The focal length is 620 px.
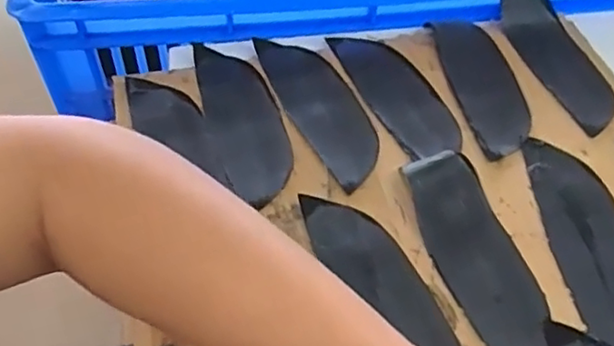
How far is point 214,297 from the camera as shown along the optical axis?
0.236m

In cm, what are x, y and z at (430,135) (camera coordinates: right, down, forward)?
(8.1, -2.4, 41.2)

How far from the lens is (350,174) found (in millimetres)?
393

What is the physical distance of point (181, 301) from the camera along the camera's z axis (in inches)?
9.52

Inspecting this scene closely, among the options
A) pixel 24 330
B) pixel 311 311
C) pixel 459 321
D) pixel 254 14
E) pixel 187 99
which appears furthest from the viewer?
pixel 24 330

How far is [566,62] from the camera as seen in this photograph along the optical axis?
0.468 m

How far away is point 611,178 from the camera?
0.396m

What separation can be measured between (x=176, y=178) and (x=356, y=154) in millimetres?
170

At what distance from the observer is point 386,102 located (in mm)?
431

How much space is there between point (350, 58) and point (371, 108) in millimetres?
61

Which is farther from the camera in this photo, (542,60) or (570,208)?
(542,60)

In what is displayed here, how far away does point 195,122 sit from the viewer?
1.362 feet

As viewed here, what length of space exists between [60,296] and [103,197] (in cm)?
82.3

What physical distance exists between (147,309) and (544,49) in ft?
1.197

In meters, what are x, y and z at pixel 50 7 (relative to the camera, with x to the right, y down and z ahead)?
(-0.186, -0.120, 0.446)

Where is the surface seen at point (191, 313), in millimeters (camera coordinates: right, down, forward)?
(-45, 55, 241)

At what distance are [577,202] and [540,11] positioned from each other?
179 millimetres

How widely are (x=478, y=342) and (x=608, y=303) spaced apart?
78 mm

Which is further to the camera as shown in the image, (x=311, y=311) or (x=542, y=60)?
(x=542, y=60)

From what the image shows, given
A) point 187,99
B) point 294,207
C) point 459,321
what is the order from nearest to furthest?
point 459,321, point 294,207, point 187,99

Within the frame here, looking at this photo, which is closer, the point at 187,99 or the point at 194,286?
the point at 194,286

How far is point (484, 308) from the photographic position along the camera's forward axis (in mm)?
337

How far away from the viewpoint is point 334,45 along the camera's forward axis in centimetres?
47.9
